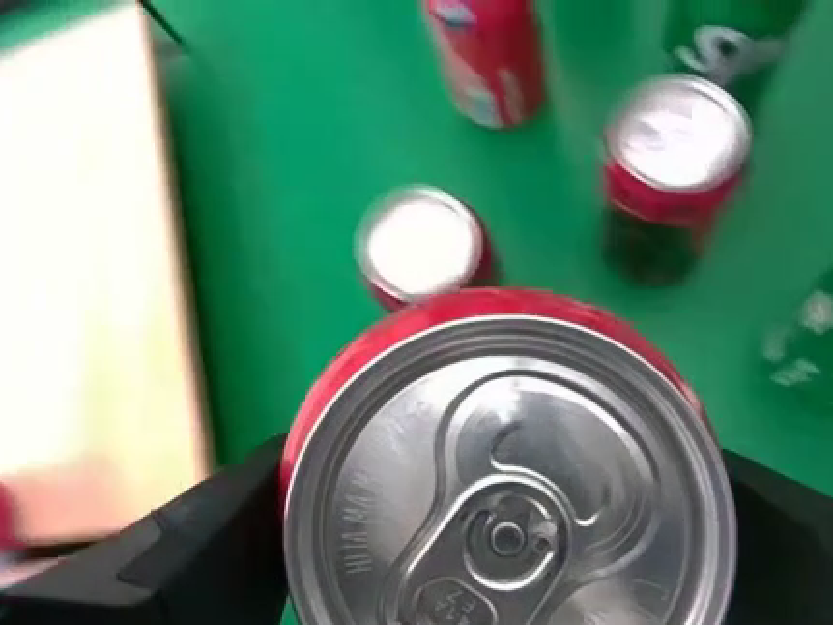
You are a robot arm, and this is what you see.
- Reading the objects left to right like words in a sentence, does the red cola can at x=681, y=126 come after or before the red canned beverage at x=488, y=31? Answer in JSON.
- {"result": "after"}
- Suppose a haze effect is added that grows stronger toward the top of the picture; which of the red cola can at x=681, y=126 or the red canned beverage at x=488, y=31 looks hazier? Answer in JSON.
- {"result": "the red canned beverage"}
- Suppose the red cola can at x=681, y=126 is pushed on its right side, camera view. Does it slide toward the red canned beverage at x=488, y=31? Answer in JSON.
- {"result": "yes"}
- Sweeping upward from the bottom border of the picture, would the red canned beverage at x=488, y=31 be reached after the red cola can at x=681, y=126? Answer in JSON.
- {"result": "yes"}
